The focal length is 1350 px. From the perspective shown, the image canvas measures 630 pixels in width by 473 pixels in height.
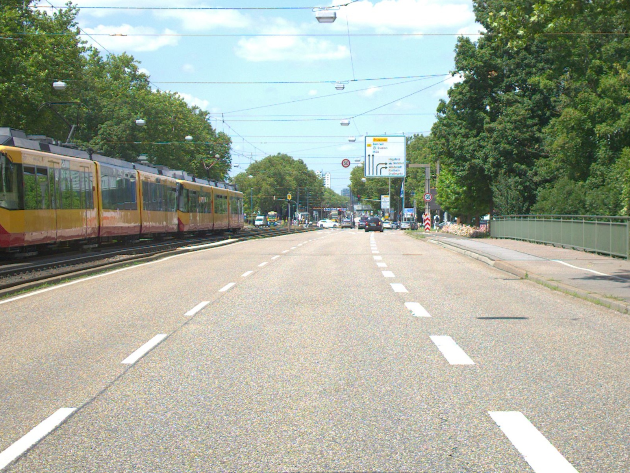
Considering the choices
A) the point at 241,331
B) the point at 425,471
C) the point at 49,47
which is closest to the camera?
the point at 425,471

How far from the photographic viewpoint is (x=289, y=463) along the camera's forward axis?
26.4ft

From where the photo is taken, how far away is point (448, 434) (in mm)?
9158

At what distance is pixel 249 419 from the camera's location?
9673 millimetres

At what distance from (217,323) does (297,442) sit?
9.00 metres

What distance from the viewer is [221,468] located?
25.7 ft

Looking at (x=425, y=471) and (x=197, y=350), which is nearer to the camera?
(x=425, y=471)

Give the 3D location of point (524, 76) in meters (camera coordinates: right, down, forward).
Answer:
(11.66, -8.84, 74.76)

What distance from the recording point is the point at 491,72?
75.9 meters

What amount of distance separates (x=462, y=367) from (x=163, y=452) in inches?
197

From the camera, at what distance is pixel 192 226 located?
7618 centimetres

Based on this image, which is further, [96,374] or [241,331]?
[241,331]

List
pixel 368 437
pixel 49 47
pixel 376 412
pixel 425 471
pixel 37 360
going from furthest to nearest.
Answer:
pixel 49 47
pixel 37 360
pixel 376 412
pixel 368 437
pixel 425 471

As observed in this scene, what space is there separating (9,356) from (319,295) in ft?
34.1

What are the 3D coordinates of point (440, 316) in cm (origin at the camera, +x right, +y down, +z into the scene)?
(178, 113, 1907)

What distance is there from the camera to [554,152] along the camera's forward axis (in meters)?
73.7

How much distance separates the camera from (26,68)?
73.3 m

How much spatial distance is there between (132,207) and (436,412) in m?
45.9

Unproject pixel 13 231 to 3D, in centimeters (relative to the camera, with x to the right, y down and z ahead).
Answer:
(-860, -15, 3868)

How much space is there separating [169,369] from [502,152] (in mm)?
61879

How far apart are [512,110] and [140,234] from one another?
88.7ft

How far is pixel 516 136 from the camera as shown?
7505 centimetres

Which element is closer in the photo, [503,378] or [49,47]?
[503,378]
